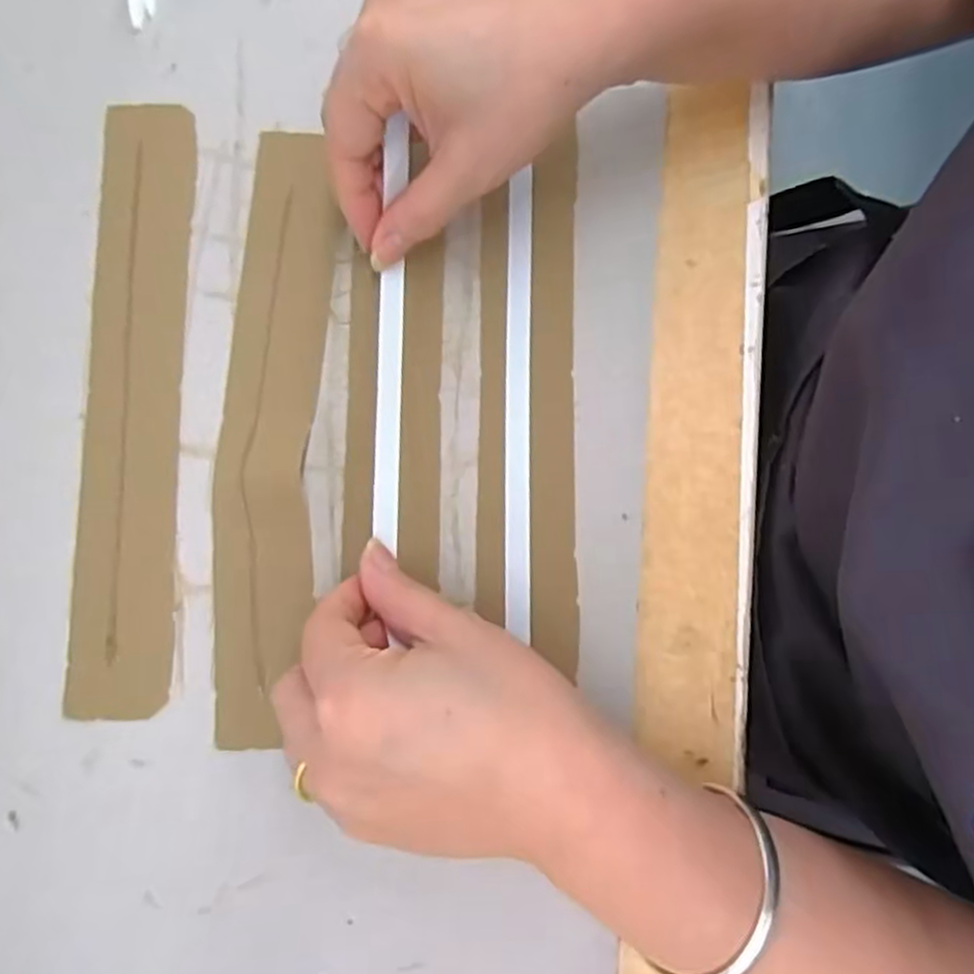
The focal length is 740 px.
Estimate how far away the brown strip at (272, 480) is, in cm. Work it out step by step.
Opposite edges: (291, 132), (248, 750)
Actual size ≈ 25.5 cm
Apparent size = √((291 - 248)² + (750 - 132)²) = 619 px
Depth = focal length · actual size / apparent size = 740 · 25.5 / 619 = 30.5 cm
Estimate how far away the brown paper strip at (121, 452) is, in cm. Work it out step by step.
Opposite edges: (160, 106), (114, 721)
Actual size ≈ 25.5 cm
Apparent size = √((160 - 114)² + (721 - 106)²) = 617 px
Depth = focal length · actual size / apparent size = 740 · 25.5 / 617 = 30.6 cm
